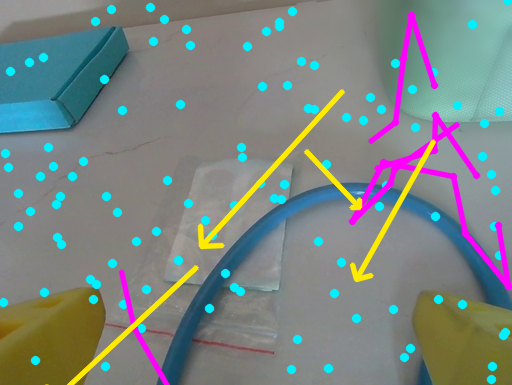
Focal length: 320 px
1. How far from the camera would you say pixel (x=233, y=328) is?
15.2 cm.
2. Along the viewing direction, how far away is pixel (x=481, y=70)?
17.3 cm.
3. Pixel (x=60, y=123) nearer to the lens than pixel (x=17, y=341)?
No.
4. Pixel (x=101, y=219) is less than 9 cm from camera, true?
No.
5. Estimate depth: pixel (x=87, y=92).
30.4 cm.
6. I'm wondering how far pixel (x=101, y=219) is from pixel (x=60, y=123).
13.1 cm.
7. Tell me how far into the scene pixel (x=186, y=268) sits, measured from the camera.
17.7 cm.
